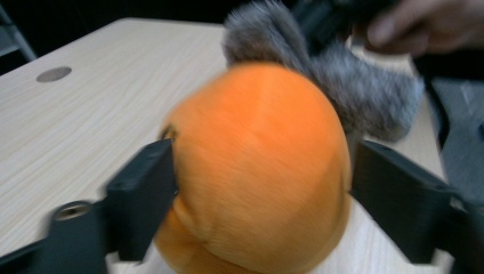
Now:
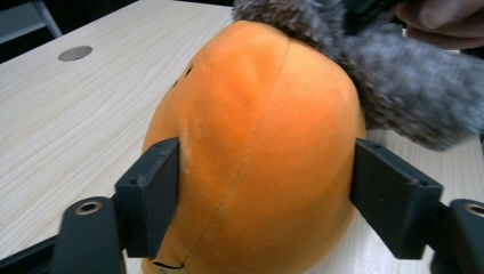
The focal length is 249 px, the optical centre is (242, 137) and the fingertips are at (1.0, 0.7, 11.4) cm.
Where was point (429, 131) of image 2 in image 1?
[378, 130]
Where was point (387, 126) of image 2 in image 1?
[351, 128]
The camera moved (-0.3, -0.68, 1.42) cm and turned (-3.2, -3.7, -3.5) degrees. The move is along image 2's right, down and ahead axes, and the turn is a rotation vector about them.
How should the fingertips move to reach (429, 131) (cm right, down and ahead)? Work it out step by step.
Match in image 1: (378, 130)
Lens distortion: small
With the camera's turn undone = (378, 130) rotated by (3.2, 3.7, 3.5) degrees = (401, 125)
Shift in x = 401 - 429 = -28 px
Pixels from centre = 401 - 242 = 159 px
Depth = (focal length · move right - pixels from centre · move ahead) / shift = (249 · (-0.3) - 159 · 1.42) / (-28) = (-74.7 - 225.78) / (-28) = -300.48 / (-28) = 10.7 cm
Right of the camera ≈ 8.2 cm
Down from the camera ≈ -0.2 cm
Offset = (right, down, depth) - fingertips = (8.2, -0.2, 10.7) - (1.0, 0.7, 11.4) = (7.2, -0.9, -0.7) cm
Is that point where the fingertips would close? no
